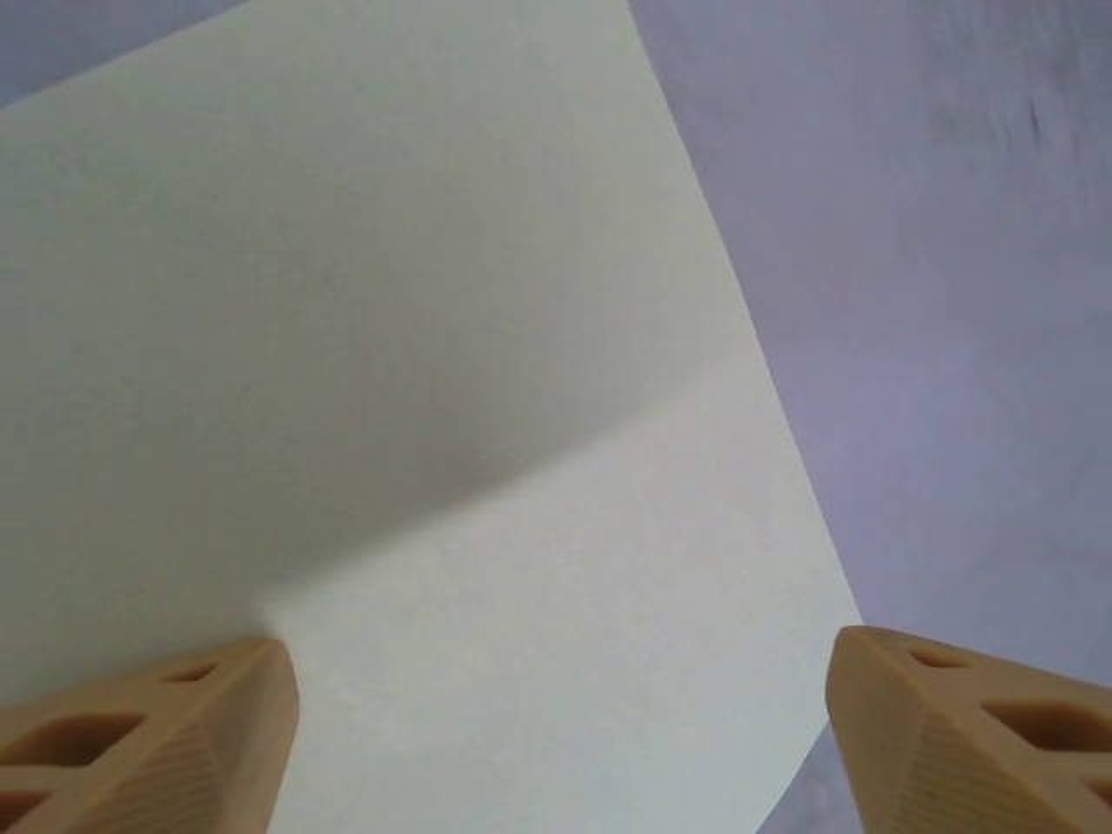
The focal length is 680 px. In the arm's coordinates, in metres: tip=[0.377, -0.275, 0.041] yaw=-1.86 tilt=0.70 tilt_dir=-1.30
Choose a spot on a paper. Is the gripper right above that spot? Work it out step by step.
Paper: at (388, 381)
Where the gripper would land: (471, 604)
Error right in the picture ≈ -0.015 m
Error up in the picture ≈ 0.038 m
Picture right, in the arm's axes = (cos(yaw), sin(yaw)) = (cos(-1.86), sin(-1.86)) = (-0.285, -0.958)
Picture up, in the arm's axes = (-sin(yaw), cos(yaw)) = (0.958, -0.285)
Move = error right * picture right + error up * picture up = -0.015 * (-0.285, -0.958) + 0.038 * (0.958, -0.285) = (0.041, 0.004) m
New position = tip + move = (0.377, -0.275) + (0.041, 0.004) = (0.418, -0.271) m
Length of the move = sqrt(0.041^2 + 0.004^2) = 0.041 m
Lined up (within 0.02 m)? 0.041 >= 0.02, so no
